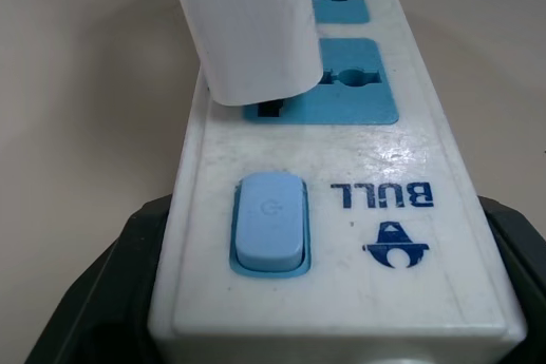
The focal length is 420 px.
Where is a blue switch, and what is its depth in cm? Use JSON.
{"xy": [270, 244], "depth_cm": 6.5}
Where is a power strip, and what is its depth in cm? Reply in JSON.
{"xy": [402, 300], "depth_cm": 6.2}
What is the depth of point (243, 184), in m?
0.072
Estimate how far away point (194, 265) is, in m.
0.065
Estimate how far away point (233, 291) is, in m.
0.063
